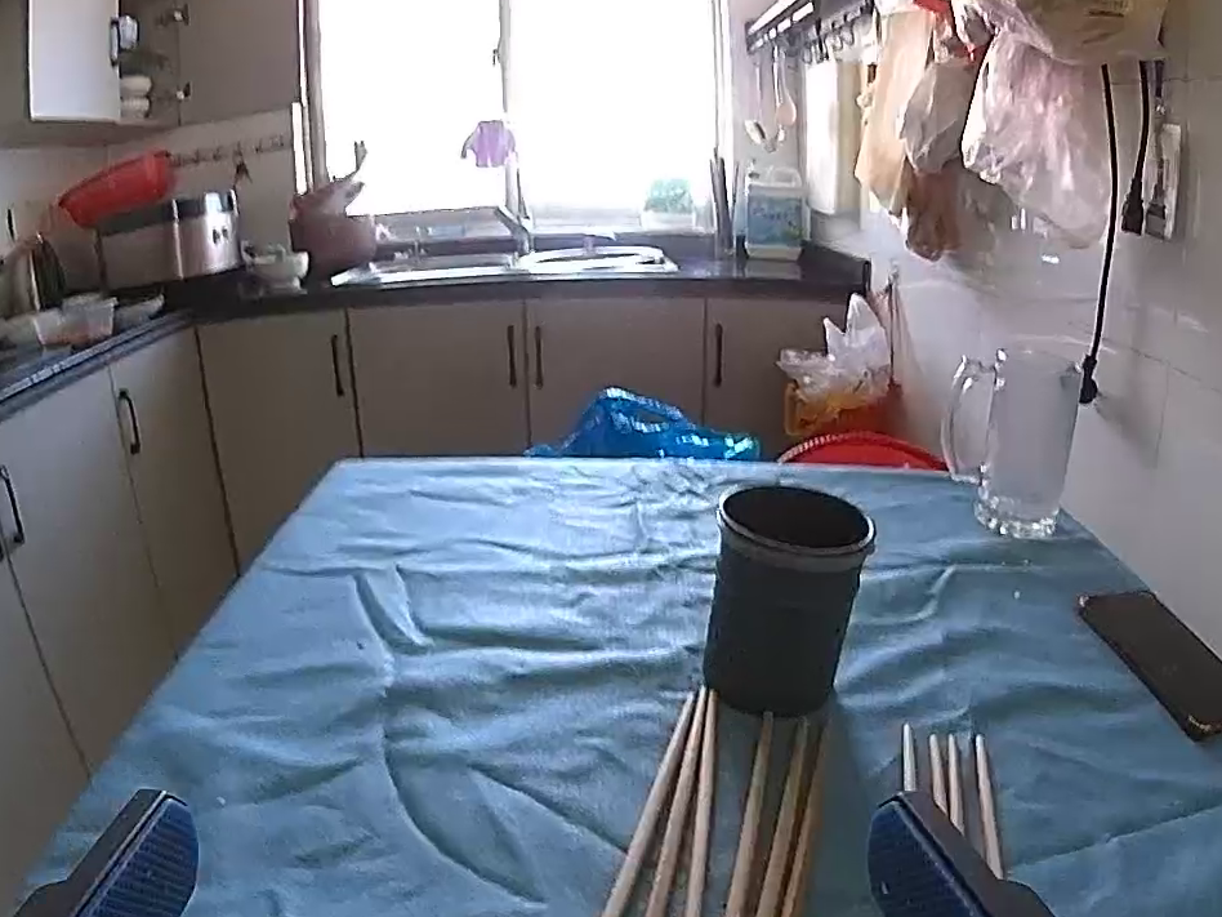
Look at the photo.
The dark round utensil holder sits 0.39 m from the camera.
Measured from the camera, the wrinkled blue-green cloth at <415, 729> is 0.40 m away.
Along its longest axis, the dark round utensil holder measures 0.12 m.
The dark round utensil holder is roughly 0.07 m across.
